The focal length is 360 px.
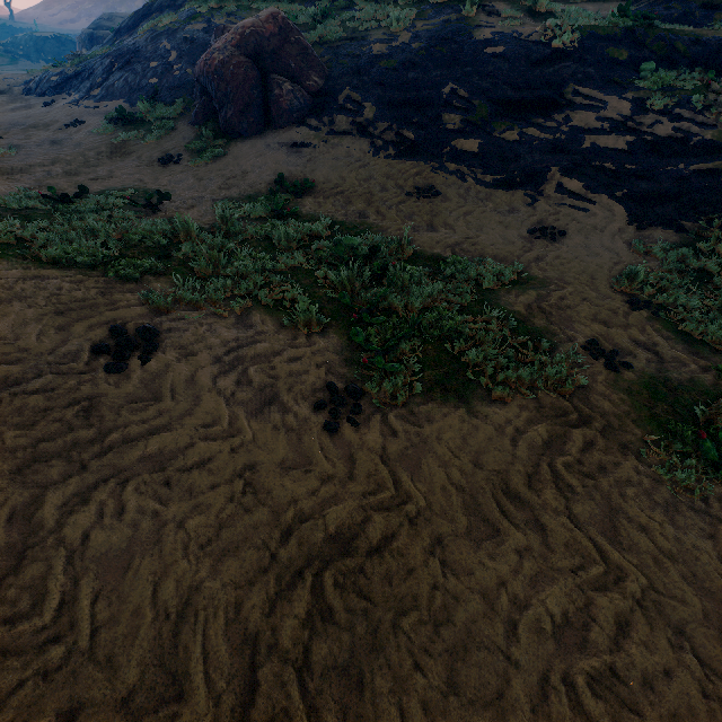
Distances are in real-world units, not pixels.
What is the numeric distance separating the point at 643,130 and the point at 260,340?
9.50m

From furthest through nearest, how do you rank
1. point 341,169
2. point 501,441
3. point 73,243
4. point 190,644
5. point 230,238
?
1. point 341,169
2. point 230,238
3. point 73,243
4. point 501,441
5. point 190,644

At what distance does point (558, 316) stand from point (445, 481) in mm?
3268

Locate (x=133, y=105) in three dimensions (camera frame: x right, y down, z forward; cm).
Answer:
(-813, -914, 1291)

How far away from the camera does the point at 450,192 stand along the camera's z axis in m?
7.99

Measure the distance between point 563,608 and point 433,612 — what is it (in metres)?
0.77

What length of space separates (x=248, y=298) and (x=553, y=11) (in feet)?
48.2

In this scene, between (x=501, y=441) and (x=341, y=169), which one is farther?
(x=341, y=169)

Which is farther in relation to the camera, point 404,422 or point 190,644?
point 404,422

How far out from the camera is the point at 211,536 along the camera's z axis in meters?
2.23

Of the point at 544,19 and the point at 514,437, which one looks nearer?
the point at 514,437

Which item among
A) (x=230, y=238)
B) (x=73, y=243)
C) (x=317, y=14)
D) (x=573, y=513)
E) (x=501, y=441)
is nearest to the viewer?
(x=573, y=513)

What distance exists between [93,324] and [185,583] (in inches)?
111

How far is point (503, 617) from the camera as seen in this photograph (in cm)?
206

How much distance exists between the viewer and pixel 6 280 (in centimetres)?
386

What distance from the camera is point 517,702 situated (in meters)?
1.78

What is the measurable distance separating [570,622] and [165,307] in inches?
172

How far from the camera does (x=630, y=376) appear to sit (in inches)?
152

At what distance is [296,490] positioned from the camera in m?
2.54

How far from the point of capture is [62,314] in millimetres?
3611

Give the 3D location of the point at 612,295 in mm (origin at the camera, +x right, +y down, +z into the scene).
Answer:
(3683, -968, 5297)

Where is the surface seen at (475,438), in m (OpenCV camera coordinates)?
(0.98, 0.66, 3.08)

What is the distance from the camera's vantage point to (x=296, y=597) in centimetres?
204
